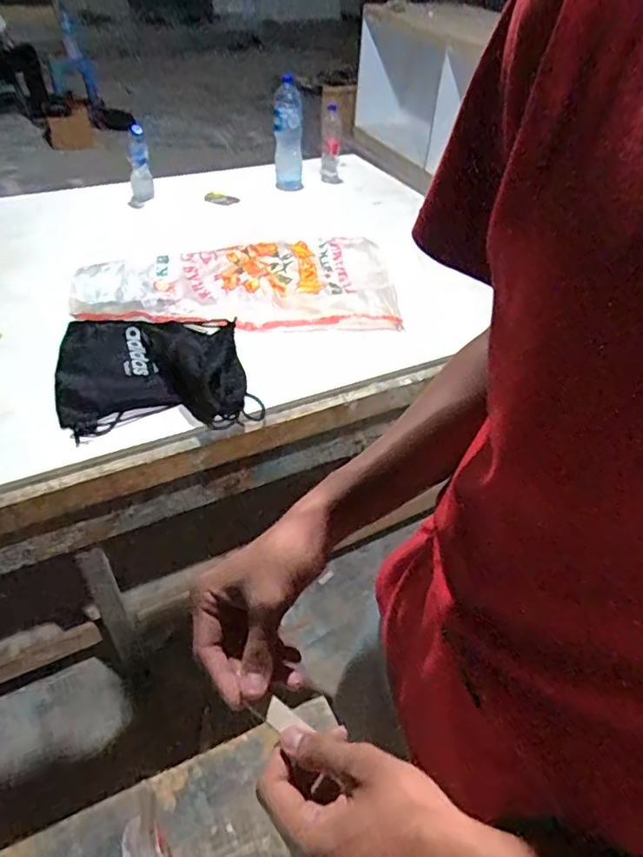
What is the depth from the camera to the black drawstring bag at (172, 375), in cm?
106.3
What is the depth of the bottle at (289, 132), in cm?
172.2
